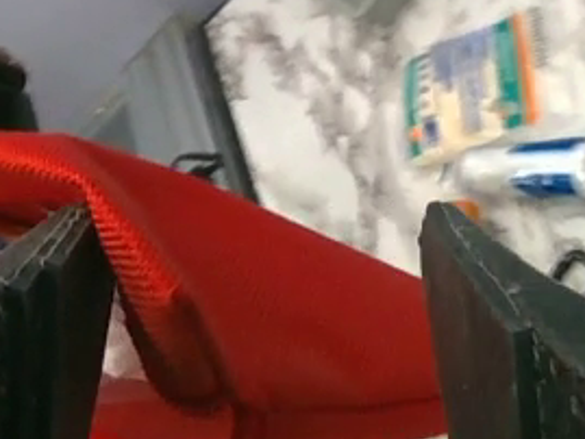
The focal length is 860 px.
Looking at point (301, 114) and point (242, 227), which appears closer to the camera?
point (242, 227)

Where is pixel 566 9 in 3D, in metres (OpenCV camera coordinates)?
(0.172, -0.132, 0.522)

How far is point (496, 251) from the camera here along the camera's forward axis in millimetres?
114

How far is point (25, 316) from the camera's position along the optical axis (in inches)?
4.09

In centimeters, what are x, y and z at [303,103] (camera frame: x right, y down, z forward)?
(0.9, -9.3, 67.5)

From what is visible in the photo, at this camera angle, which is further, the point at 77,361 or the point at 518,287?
the point at 77,361

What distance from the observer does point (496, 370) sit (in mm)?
97

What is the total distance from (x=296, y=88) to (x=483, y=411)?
0.596 metres

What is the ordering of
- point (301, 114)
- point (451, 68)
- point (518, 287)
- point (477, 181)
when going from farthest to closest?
point (301, 114), point (451, 68), point (477, 181), point (518, 287)

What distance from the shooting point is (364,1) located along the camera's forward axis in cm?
65.2

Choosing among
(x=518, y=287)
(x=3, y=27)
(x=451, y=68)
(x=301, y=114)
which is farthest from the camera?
(x=3, y=27)

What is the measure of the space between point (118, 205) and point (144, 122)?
27.98 inches

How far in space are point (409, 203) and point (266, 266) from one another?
41.8 cm

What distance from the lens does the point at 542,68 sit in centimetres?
52.3

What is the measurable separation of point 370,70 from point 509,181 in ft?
0.589

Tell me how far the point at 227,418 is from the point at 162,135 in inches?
26.52

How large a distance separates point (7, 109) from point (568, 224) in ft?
1.041

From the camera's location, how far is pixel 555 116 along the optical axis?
0.508m

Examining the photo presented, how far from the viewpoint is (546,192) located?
483 millimetres

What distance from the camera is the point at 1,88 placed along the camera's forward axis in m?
0.314

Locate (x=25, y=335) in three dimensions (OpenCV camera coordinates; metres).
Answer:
(-0.032, 0.014, 0.104)

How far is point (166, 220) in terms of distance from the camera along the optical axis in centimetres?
15.6

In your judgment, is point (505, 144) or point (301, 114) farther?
point (301, 114)
